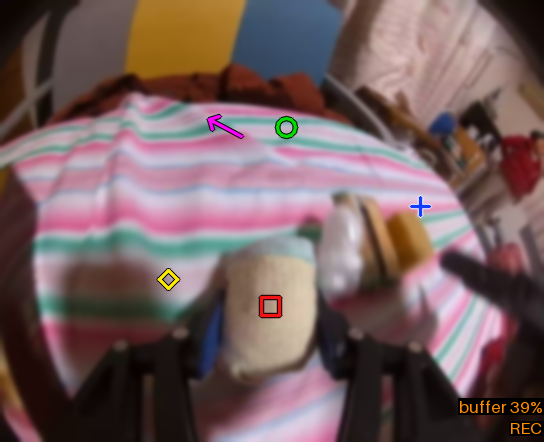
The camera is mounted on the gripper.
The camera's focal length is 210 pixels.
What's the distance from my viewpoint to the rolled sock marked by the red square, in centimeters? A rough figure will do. 9 cm
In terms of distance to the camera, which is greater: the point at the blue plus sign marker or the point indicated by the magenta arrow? the point at the blue plus sign marker
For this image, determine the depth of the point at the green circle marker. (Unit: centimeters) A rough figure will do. 25 cm
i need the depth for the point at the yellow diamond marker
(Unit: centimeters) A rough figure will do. 12 cm
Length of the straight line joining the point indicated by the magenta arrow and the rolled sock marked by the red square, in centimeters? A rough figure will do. 21 cm
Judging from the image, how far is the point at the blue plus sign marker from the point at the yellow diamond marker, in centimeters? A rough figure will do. 37 cm
